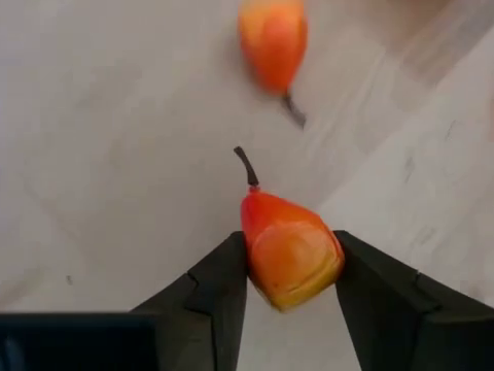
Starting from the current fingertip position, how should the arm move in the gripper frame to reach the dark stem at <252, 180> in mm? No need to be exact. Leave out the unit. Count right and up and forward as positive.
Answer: (-12, 8, 37)
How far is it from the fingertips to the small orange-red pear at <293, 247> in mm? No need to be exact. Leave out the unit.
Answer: 18
